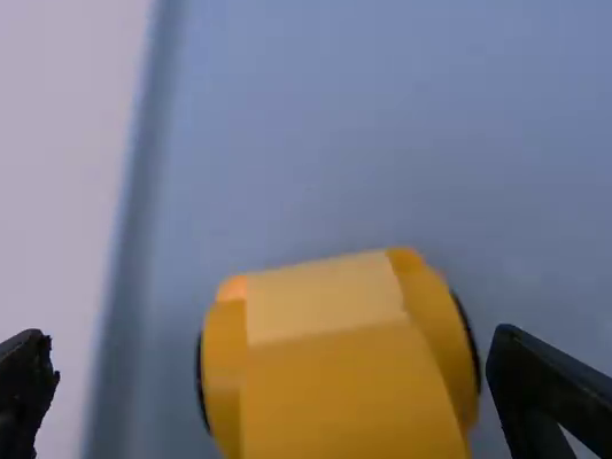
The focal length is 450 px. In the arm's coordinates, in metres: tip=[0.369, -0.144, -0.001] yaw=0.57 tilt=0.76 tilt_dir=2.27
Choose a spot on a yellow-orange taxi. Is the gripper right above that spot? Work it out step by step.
Yellow-orange taxi: pixel (345, 391)
Spot straight below the gripper: (269, 353)
Error right in the picture ≈ 0.015 m
Error up in the picture ≈ -0.006 m
Picture right, in the arm's axes = (cos(yaw), sin(yaw)) = (cos(0.57), sin(0.57)) = (0.842, 0.540)
Picture up, in the arm's axes = (-sin(yaw), cos(yaw)) = (-0.540, 0.842)
Move = error right × picture right + error up × picture up = 0.015 × (0.842, 0.540) + (-0.006) × (-0.540, 0.842) = (0.016, 0.003) m
Goal = tip + move = (0.369, -0.144) + (0.016, 0.003) = (0.385, -0.141) m
Distance to move = √(0.016² + 0.003²) = 0.016 m
Lined up (within 0.02 m)? 0.016 < 0.02, so yes
